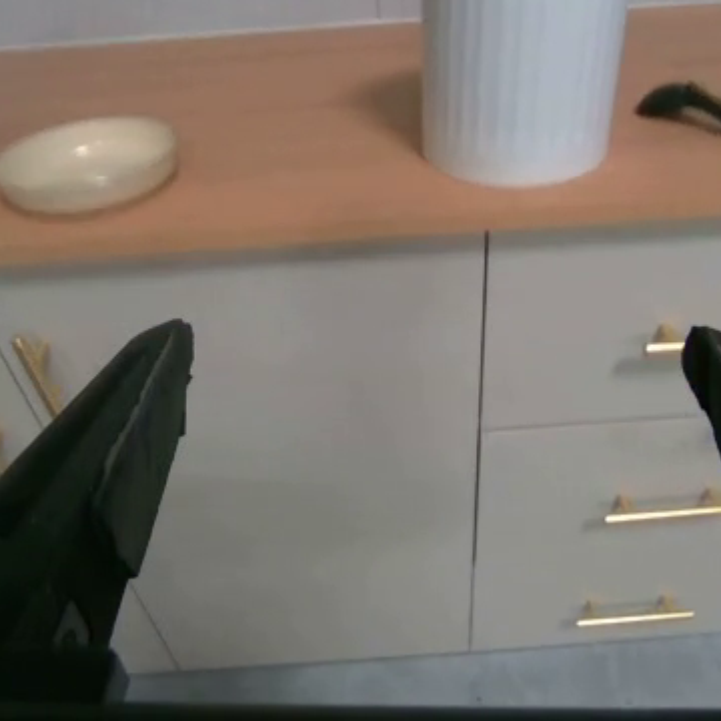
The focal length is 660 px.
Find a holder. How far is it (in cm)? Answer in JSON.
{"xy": [523, 85], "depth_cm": 43.0}
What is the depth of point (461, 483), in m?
0.658
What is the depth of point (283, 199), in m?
0.476
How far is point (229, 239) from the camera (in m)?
0.450
